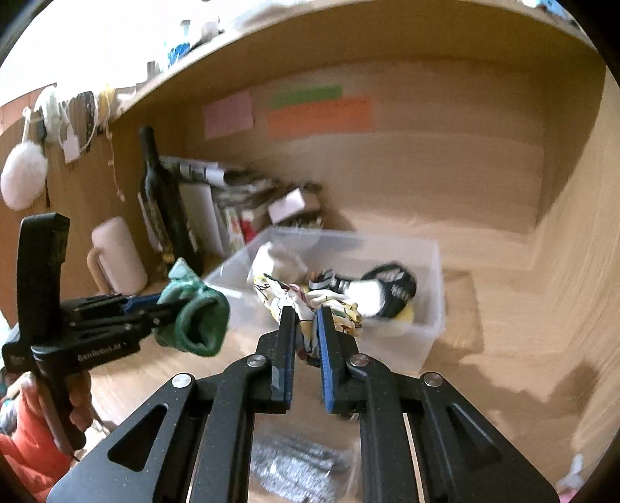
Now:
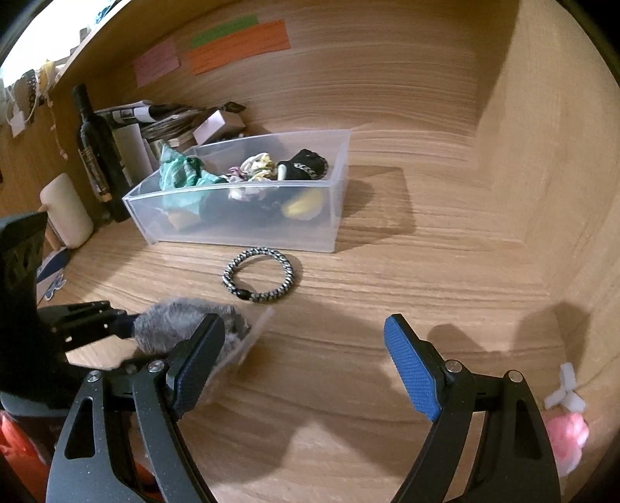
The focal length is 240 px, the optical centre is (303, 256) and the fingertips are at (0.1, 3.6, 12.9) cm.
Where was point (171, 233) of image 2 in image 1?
[248, 327]
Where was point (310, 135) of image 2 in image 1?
[397, 242]
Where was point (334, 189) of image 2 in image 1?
[436, 333]
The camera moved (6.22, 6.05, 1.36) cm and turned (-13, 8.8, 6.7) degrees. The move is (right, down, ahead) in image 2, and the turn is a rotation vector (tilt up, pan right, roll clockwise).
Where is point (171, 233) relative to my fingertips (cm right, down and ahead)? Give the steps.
Same point in image 1: (248, 327)
Lens distortion: too large to triangulate
Estimated depth ≈ 26.5 cm
Right of the camera ≈ -16.4 cm
Down from the camera ≈ -2.8 cm
Offset = (right, down, depth) - fingertips = (-16.4, -2.8, 26.5) - (0.1, 3.6, 12.9) = (-16.5, -6.4, 13.6) cm
Between the fingers? no
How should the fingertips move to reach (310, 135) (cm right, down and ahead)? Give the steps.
Same point in image 1: (397, 242)
Lens distortion: too large to triangulate
Estimated depth ≈ 29.2 cm
Right of the camera ≈ 0.9 cm
Down from the camera ≈ -16.2 cm
Offset = (right, down, depth) - fingertips = (0.9, -16.2, 29.2) - (0.1, 3.6, 12.9) = (0.8, -19.8, 16.3) cm
Between the fingers? no
